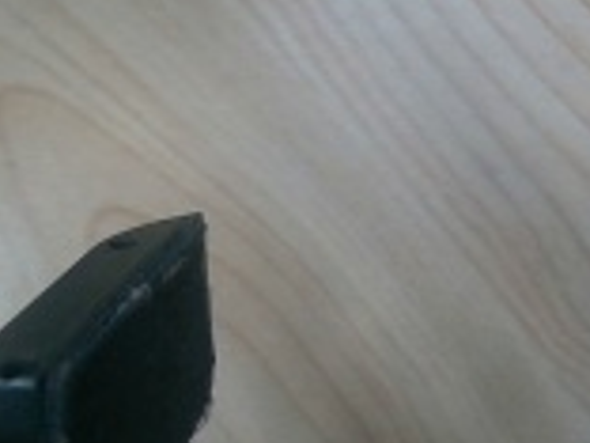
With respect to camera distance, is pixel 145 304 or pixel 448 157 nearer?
pixel 145 304

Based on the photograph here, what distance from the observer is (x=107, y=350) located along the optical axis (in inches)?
2.97

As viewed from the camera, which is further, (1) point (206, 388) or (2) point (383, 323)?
(2) point (383, 323)

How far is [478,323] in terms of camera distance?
0.141 metres

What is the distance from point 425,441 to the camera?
135mm

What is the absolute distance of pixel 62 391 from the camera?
0.068 meters

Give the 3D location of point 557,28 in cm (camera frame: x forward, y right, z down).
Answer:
(15.8, 5.2, -3.9)

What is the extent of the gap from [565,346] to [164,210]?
0.074m

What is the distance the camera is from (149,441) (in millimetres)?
85

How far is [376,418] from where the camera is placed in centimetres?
13.7

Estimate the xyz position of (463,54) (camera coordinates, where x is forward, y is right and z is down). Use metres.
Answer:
(0.157, 0.033, -0.032)

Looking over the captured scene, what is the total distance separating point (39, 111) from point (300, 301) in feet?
0.191

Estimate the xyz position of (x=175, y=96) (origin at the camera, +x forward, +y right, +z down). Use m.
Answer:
(0.156, -0.021, -0.023)

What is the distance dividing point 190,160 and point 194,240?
0.185ft

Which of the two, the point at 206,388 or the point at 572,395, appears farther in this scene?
the point at 572,395

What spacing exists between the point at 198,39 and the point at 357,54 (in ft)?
0.098

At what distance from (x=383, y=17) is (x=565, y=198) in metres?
0.050

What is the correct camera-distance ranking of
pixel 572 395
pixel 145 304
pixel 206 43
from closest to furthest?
1. pixel 145 304
2. pixel 572 395
3. pixel 206 43

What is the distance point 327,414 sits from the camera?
13.7 cm

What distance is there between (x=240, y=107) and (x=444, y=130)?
38 mm

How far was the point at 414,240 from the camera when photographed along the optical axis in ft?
0.479

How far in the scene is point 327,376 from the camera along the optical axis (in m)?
0.139

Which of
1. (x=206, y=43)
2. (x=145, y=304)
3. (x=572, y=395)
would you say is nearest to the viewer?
(x=145, y=304)
